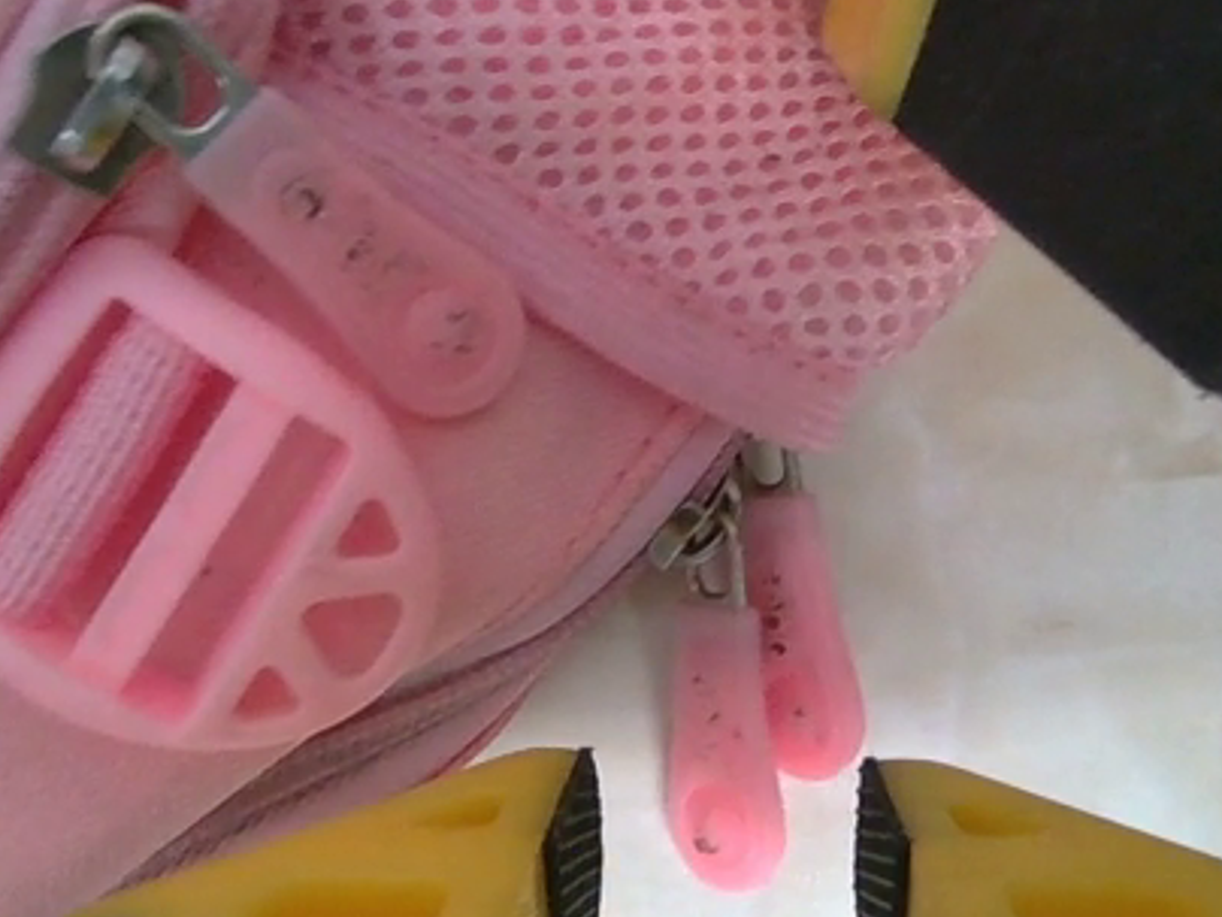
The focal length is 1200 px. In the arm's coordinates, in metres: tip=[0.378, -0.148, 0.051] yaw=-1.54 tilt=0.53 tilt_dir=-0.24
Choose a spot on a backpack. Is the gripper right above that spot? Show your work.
Backpack: at (340, 201)
Spot straight below the gripper: (686, 729)
Error right in the picture ≈ -0.032 m
Error up in the picture ≈ 0.047 m
Picture right, in the arm's axes = (cos(yaw), sin(yaw)) = (cos(-1.54), sin(-1.54)) = (0.031, -1.000)
Picture up, in the arm's axes = (-sin(yaw), cos(yaw)) = (1.000, 0.031)
Move = error right × picture right + error up × picture up = -0.032 × (0.031, -1.000) + 0.047 × (1.000, 0.031) = (0.046, 0.033) m
New position = tip + move = (0.378, -0.148) + (0.046, 0.033) = (0.424, -0.115) m
Length of the move = √(0.046² + 0.033²) = 0.057 m
Lined up (within 0.02 m)? 0.057 ≥ 0.02, so no
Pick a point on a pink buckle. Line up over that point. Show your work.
Pink buckle: at (252, 597)
Spot straight below the gripper: (686, 729)
Error right in the picture ≈ -0.037 m
Error up in the picture ≈ 0.017 m
Picture right, in the arm's axes = (cos(yaw), sin(yaw)) = (cos(-1.54), sin(-1.54)) = (0.031, -1.000)
Picture up, in the arm's axes = (-sin(yaw), cos(yaw)) = (1.000, 0.031)
Move = error right × picture right + error up × picture up = -0.037 × (0.031, -1.000) + 0.017 × (1.000, 0.031) = (0.016, 0.038) m
New position = tip + move = (0.378, -0.148) + (0.016, 0.038) = (0.394, -0.110) m
Length of the move = √(0.016² + 0.038²) = 0.041 m
Lined up to begin with (within 0.02 m)? 0.041 ≥ 0.02, so no
